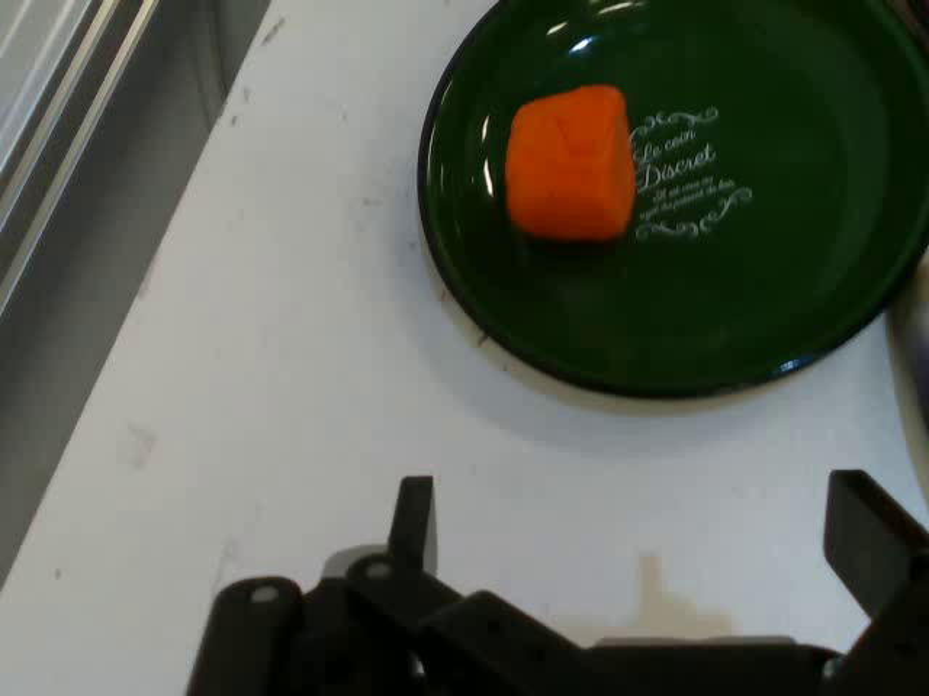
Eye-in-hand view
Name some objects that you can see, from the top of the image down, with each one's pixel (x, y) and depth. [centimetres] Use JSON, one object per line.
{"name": "green plate", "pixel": [781, 145], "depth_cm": 39.9}
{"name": "orange block", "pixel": [571, 176], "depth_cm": 36.2}

